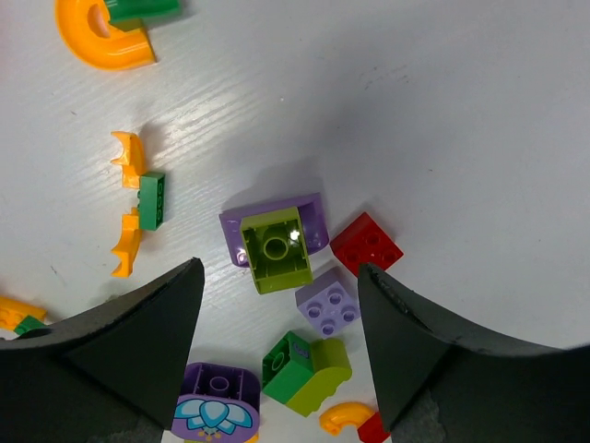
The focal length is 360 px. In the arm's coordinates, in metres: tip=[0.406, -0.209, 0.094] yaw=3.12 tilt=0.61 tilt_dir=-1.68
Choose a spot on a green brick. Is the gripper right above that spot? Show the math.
Green brick: at (273, 239)
Going straight down, the gripper lands at: (278, 232)
Gap right in the image ~ -0.003 m
Gap up in the image ~ -0.004 m
Image right, in the arm's axes = (cos(yaw), sin(yaw)) = (cos(3.12), sin(3.12)) = (-1.000, 0.022)
Image up, in the arm's axes = (-sin(yaw), cos(yaw)) = (-0.022, -1.000)
Move = gap right * image right + gap up * image up = -0.003 * (-1.000, 0.022) + (-0.004) * (-0.022, -1.000) = (0.003, 0.004) m
New position = tip + move = (0.406, -0.209) + (0.003, 0.004) = (0.409, -0.205) m
Length of the move = sqrt(0.003**2 + 0.004**2) = 0.005 m
Lined up (within 0.02 m)? 0.005 < 0.02, so yes
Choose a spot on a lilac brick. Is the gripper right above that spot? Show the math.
Lilac brick: at (326, 302)
Going straight down, the gripper lands at: (278, 232)
Gap right in the image ~ 0.030 m
Gap up in the image ~ -0.052 m
Image right, in the arm's axes = (cos(yaw), sin(yaw)) = (cos(3.12), sin(3.12)) = (-1.000, 0.022)
Image up, in the arm's axes = (-sin(yaw), cos(yaw)) = (-0.022, -1.000)
Move = gap right * image right + gap up * image up = 0.030 * (-1.000, 0.022) + (-0.052) * (-0.022, -1.000) = (-0.029, 0.053) m
New position = tip + move = (0.406, -0.209) + (-0.029, 0.053) = (0.377, -0.156) m
Length of the move = sqrt((-0.029)**2 + 0.053**2) = 0.060 m
Lined up (within 0.02 m)? 0.060 >= 0.02, so no
